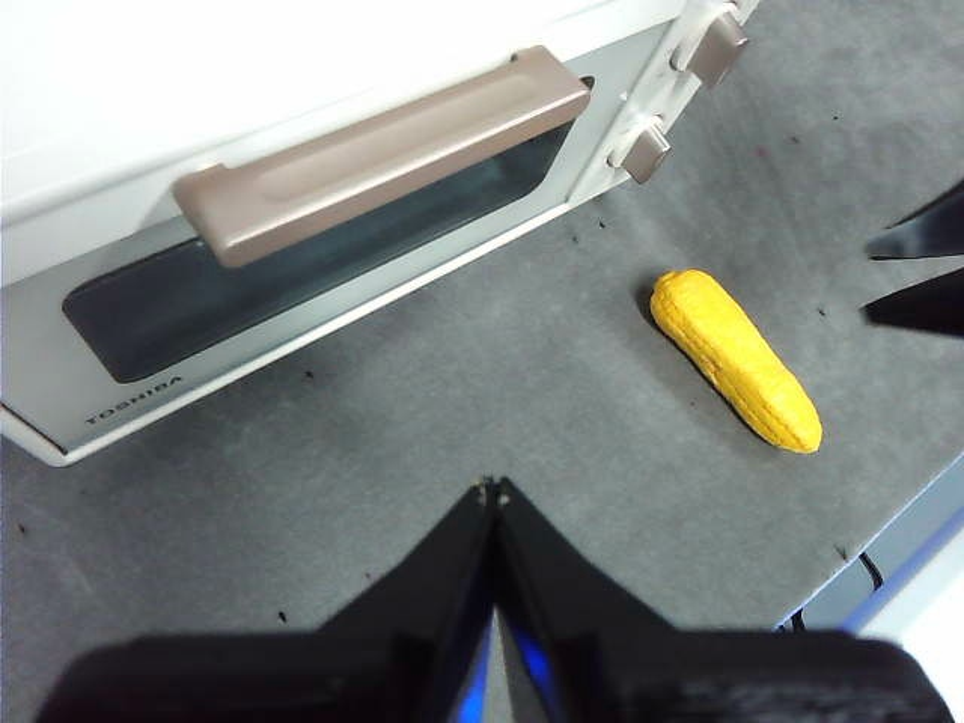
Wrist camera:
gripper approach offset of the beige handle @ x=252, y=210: 0.085 m
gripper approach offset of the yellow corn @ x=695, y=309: 0.293 m
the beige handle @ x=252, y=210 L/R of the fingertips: left
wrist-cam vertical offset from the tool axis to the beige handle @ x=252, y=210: up: 0.044 m
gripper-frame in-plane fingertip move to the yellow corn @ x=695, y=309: right: 0.121 m, down: 0.044 m
